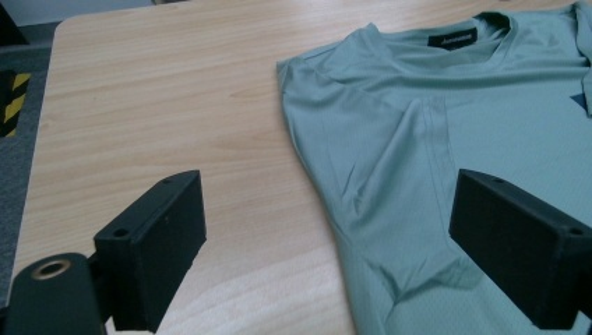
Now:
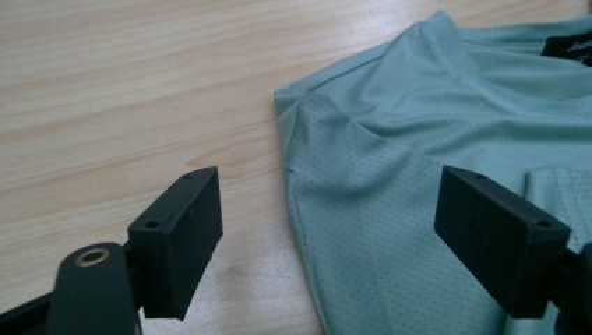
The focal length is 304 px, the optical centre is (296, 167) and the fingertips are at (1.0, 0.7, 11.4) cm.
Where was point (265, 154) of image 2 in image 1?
[271, 92]
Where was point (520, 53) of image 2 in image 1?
[415, 45]
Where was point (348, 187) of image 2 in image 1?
[311, 100]
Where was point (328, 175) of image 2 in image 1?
[302, 94]
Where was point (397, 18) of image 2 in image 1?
[350, 28]
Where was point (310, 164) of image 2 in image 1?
[293, 89]
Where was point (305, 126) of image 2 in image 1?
[291, 73]
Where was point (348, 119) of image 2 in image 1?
[313, 70]
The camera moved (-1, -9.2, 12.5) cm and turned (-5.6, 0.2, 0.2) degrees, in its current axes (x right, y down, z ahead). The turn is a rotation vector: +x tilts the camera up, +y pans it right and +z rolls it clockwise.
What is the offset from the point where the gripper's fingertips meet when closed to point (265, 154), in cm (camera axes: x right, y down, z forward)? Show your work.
Match in image 1: (271, 92)
Lens distortion: small
With the camera's turn undone = (271, 92) rotated by (5.6, -0.2, -0.2) degrees = (269, 60)
Parallax in y = 60 - 154 = -94 px
Pixels from centre = 60 - 167 = -107 px
Depth = (focal length * move down - pixels from centre * move ahead) / parallax = (304 * (-9.2) - (-107) * 12.5) / (-94) = (-2796.8 - (-1337.5)) / (-94) = -1459.3 / (-94) = 15.5 cm
Right of the camera = (x - centre x) * depth / focal length = (265 - 296) * 15.5 / 304 = -1.6 cm
Down from the camera = (y - centre y) * depth / focal length = (154 - 167) * 15.5 / 304 = -0.7 cm
From the fingertips = (right, down, depth) - fingertips = (-1.6, -0.7, 15.5) - (1.0, 0.7, 11.4) = (-2.6, -1.4, 4.1) cm
If I closed now, would that point be between the fingertips? no
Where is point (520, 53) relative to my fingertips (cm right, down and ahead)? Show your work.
Match in image 1: (415, 45)
Lens distortion: small
With the camera's turn undone = (415, 45) rotated by (5.6, -0.2, -0.2) degrees = (419, 9)
Parallax in x = 419 - 520 = -101 px
Pixels from centre = 419 - 296 = 123 px
Depth = (focal length * move right - pixels from centre * move ahead) / parallax = (304 * (-1) - 123 * 12.5) / (-101) = (-304 - 1537.5) / (-101) = -1841.5 / (-101) = 18.2 cm
Right of the camera ≈ 13.6 cm
Down from the camera ≈ -6.9 cm
From the fingertips = (right, down, depth) - fingertips = (13.6, -6.9, 18.2) - (1.0, 0.7, 11.4) = (12.6, -7.6, 6.8) cm
If I closed now, would that point be between the fingertips? no
